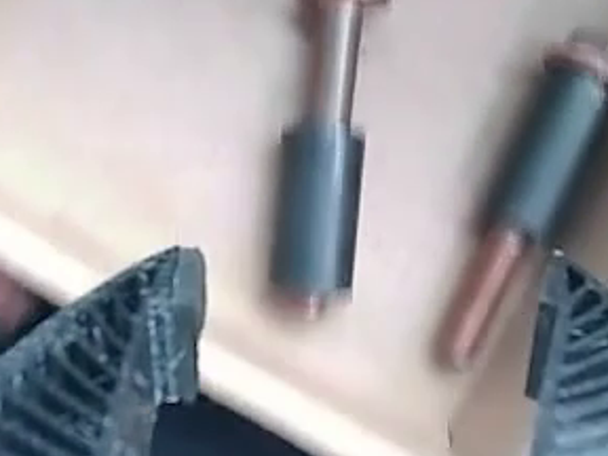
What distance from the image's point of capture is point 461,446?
21.1 cm

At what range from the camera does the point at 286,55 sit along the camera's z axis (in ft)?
0.720

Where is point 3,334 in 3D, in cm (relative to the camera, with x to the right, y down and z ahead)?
(-6.7, 2.4, 21.3)

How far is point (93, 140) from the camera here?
21.3 cm

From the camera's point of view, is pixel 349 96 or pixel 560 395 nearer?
pixel 560 395

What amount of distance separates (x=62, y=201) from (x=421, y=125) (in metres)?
0.085

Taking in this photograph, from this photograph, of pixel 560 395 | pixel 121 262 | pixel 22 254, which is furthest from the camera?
pixel 121 262

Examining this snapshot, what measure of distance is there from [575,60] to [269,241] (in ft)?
0.262

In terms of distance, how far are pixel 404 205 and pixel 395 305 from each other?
2.3 centimetres

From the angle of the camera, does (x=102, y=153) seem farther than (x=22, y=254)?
Yes

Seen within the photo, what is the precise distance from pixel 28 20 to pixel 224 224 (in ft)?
0.212

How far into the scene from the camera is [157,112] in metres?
0.215

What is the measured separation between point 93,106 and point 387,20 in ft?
0.235

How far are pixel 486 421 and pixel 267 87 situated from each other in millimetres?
88

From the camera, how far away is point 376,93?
222mm

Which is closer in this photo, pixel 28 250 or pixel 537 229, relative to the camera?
pixel 28 250

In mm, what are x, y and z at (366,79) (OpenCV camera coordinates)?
(15, -35, 222)

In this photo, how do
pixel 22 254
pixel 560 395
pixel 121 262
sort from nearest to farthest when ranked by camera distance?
1. pixel 560 395
2. pixel 22 254
3. pixel 121 262

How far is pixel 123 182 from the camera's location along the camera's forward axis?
21.4 centimetres

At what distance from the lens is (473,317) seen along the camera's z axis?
217 mm

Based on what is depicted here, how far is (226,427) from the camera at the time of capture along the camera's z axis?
22.0cm

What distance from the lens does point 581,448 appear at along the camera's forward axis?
3.74 inches

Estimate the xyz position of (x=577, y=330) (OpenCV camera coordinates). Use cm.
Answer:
(3.2, 1.2, 11.4)
